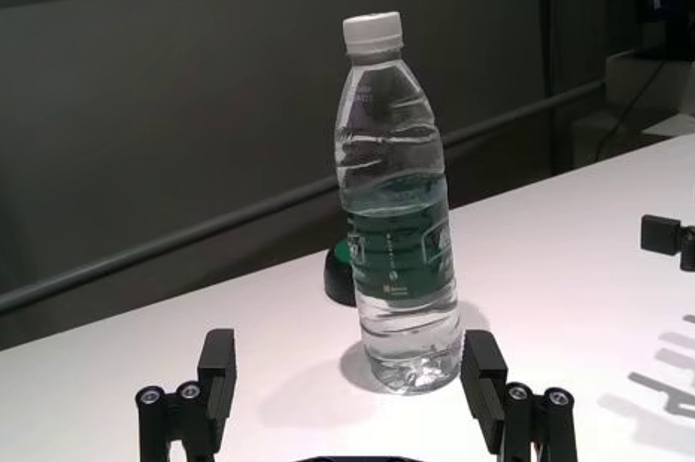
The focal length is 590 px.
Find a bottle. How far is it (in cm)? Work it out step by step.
Location: (388, 148)
Opposite edges: (375, 15), (413, 392)
Apparent size = sqrt((413 - 375)^2 + (392 - 15)^2) = 379 px
Actual size: about 22.3 cm
Distance = focal length * actual size / apparent size = 590 * 22.3 / 379 = 34.7 cm
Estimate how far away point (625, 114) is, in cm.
110.3
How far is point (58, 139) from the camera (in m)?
0.830
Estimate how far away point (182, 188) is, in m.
0.950
